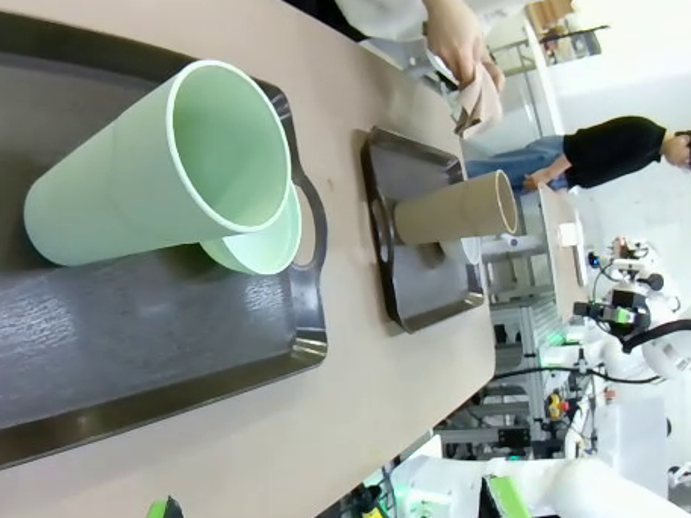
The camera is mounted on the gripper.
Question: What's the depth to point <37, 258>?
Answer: 0.313 metres, roughly.

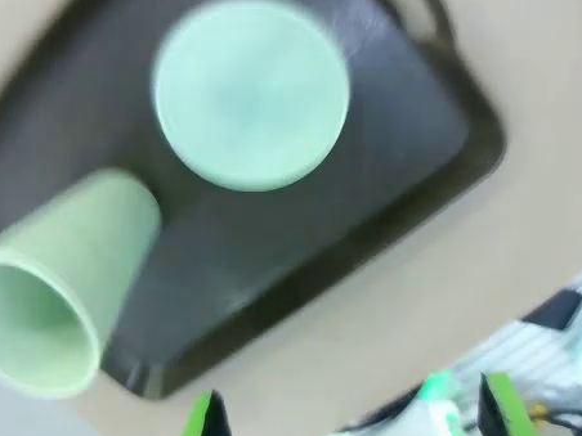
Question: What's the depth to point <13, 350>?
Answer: 0.233 metres, roughly.

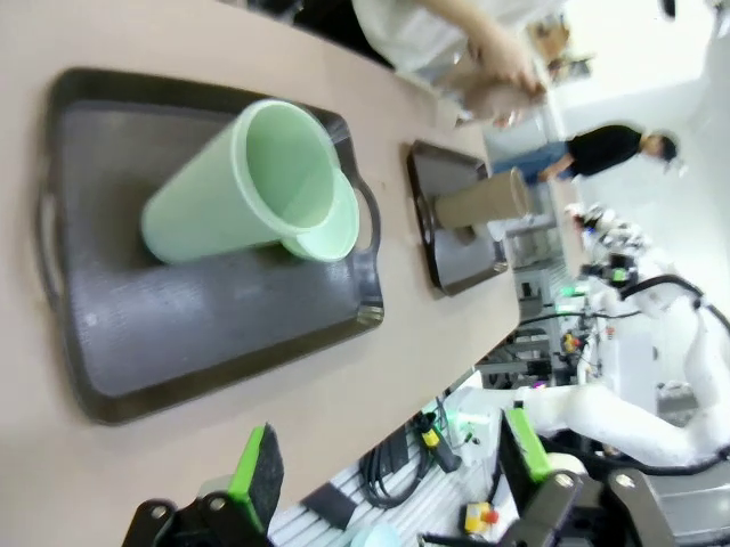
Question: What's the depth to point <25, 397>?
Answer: 0.219 metres, roughly.

